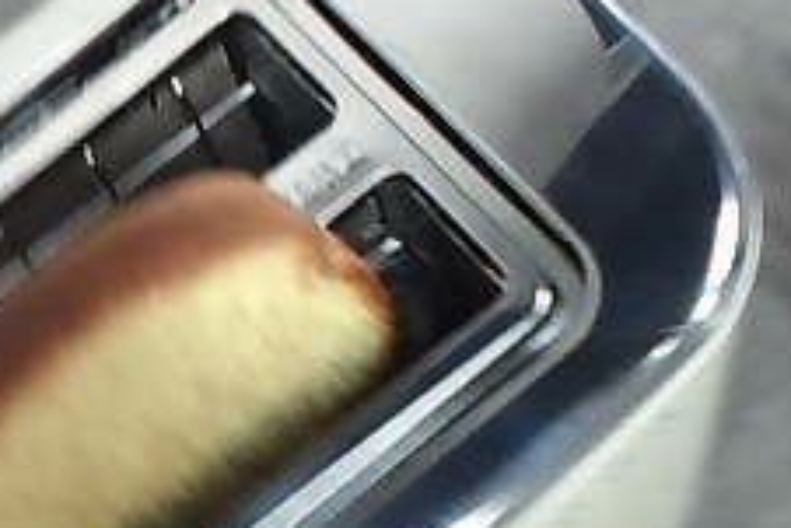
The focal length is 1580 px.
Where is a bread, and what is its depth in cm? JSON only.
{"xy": [211, 323], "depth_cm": 28.9}
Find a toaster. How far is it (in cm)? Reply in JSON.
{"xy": [334, 26], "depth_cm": 32.5}
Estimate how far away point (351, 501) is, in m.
0.290
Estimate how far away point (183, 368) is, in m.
0.288
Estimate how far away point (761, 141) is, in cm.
48.9
